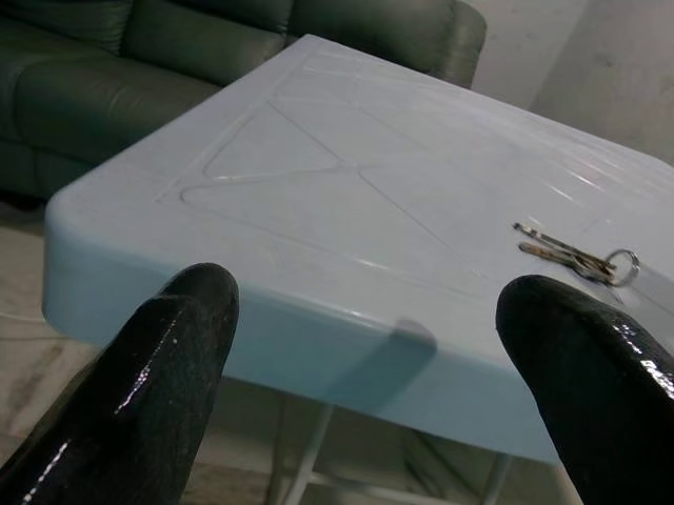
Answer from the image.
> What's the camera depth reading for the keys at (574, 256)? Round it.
Around 10 in
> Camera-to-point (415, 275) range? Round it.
Around 7 in
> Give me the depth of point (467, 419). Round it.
Around 7 in
